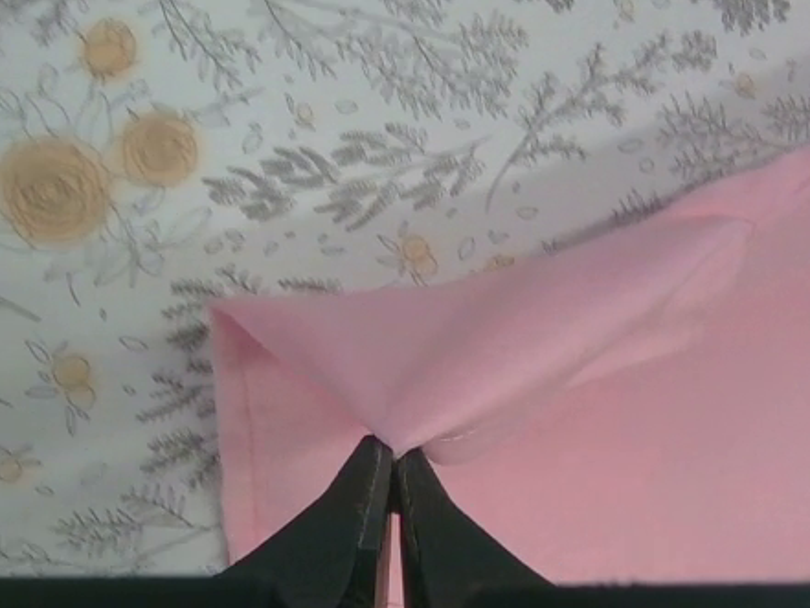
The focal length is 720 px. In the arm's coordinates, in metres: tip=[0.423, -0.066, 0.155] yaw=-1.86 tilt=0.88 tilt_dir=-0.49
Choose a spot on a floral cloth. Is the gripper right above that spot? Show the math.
Floral cloth: at (103, 125)
Spot straight below the gripper: (314, 406)
Offset right in the image ≈ -0.077 m
Offset up in the image ≈ 0.103 m
Image right, in the arm's axes = (cos(yaw), sin(yaw)) = (cos(-1.86), sin(-1.86)) = (-0.285, -0.958)
Image up, in the arm's axes = (-sin(yaw), cos(yaw)) = (0.958, -0.285)
Move = offset right · image right + offset up · image up = -0.077 · (-0.285, -0.958) + 0.103 · (0.958, -0.285) = (0.121, 0.044) m
Goal = tip + move = (0.423, -0.066) + (0.121, 0.044) = (0.544, -0.022) m
Distance to move = √(0.121² + 0.044²) = 0.129 m
Lined up (within 0.02 m)? 0.129 ≥ 0.02, so no
